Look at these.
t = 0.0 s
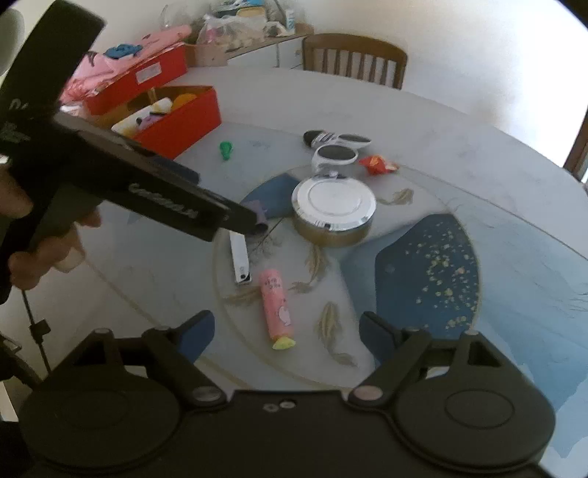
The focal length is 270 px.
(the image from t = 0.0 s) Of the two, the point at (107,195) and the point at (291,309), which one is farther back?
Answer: the point at (291,309)
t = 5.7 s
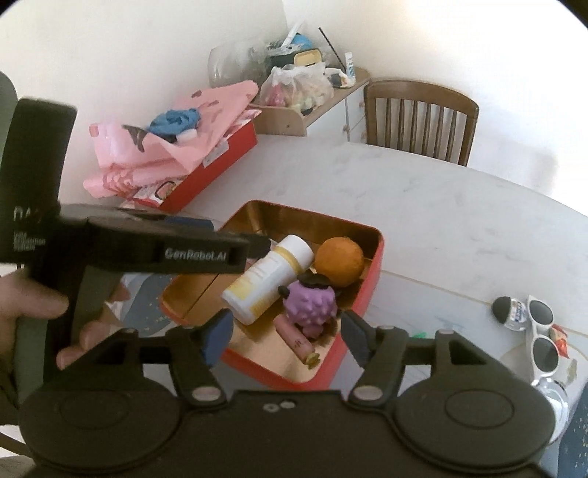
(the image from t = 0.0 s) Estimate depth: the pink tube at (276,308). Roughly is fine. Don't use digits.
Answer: seven inches
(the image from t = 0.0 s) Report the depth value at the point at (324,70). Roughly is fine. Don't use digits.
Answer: forty inches
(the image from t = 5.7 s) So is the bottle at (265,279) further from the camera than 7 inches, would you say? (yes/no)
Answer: yes
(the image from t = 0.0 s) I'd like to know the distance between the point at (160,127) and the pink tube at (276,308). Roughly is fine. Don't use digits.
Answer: eleven inches
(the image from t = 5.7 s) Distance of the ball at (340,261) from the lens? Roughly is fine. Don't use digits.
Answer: eleven inches
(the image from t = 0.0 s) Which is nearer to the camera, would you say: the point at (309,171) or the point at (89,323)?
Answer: the point at (89,323)
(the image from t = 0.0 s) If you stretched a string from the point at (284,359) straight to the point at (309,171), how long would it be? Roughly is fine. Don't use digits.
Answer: eight inches
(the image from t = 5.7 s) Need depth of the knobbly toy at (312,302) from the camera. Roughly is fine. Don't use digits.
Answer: ten inches
